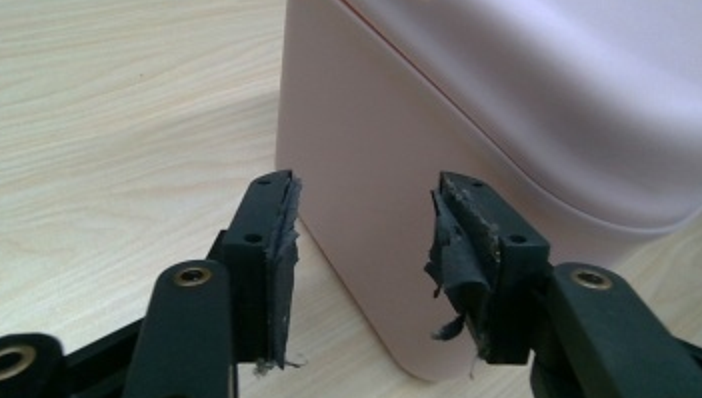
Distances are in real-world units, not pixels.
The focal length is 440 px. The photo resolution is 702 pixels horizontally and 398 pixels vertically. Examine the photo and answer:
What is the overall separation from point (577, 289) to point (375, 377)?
0.137m

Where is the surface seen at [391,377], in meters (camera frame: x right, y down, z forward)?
(0.017, 0.077, 0.191)

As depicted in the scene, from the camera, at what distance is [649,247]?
0.888 feet

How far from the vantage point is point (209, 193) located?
233 mm

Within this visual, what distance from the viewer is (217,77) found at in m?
0.298

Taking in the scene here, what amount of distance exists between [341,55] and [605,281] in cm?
10.7

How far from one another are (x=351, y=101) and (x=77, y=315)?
145 mm

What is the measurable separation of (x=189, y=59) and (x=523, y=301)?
0.962 feet

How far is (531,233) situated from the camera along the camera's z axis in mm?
79

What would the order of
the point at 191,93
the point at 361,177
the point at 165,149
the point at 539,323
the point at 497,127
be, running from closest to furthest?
the point at 539,323 < the point at 497,127 < the point at 361,177 < the point at 165,149 < the point at 191,93

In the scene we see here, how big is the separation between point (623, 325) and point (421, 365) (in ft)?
0.421

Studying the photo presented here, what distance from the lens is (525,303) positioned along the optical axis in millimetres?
79

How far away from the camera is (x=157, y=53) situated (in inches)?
11.87

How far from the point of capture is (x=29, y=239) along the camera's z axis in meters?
0.195

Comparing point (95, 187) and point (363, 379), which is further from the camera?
point (95, 187)

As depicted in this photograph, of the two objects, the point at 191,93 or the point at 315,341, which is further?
the point at 191,93

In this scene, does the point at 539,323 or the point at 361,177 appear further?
the point at 361,177

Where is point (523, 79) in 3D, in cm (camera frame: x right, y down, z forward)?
(3.8, -2.7, 9.8)

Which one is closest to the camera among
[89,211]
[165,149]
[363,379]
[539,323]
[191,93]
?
[539,323]

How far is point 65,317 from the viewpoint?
0.582 ft

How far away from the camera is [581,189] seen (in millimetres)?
95

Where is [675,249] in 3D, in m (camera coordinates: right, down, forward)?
(0.199, 0.031, 0.276)

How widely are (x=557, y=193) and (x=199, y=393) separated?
0.084 meters
